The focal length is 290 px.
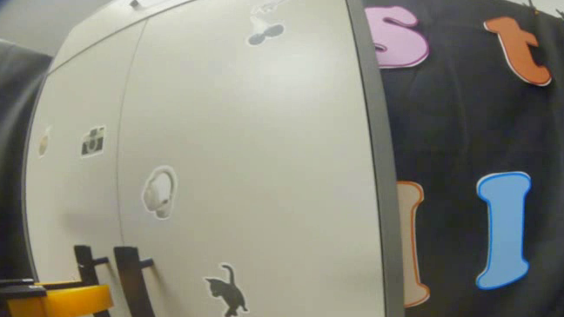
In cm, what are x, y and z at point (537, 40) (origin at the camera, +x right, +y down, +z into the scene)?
(63.1, -42.7, 45.3)

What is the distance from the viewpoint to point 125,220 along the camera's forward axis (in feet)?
0.761

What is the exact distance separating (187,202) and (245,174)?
2.26 inches

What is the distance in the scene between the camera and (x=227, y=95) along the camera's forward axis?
231 millimetres

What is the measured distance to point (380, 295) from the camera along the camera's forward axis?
17.2 centimetres

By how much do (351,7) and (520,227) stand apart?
558 mm

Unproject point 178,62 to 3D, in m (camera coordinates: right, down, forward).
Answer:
(-0.106, -0.113, 0.255)

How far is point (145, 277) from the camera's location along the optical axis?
0.218 metres

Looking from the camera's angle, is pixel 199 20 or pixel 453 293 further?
pixel 453 293

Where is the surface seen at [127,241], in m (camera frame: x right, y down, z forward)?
(-0.152, 0.079, 0.228)

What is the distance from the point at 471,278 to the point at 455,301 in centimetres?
6.7

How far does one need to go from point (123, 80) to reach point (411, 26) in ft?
1.899

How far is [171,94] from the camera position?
0.247 meters

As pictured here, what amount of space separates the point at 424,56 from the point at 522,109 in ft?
0.836

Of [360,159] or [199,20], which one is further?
[199,20]

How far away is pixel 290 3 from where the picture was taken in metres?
0.244

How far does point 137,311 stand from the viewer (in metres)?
0.185

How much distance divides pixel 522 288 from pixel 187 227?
0.669 meters

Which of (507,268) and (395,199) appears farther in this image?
(507,268)

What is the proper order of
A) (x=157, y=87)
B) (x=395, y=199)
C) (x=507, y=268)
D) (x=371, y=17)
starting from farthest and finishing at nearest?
(x=371, y=17)
(x=507, y=268)
(x=157, y=87)
(x=395, y=199)

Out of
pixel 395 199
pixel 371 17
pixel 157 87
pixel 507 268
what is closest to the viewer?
pixel 395 199

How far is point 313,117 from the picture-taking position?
0.687 ft

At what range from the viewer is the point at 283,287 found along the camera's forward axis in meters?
0.190
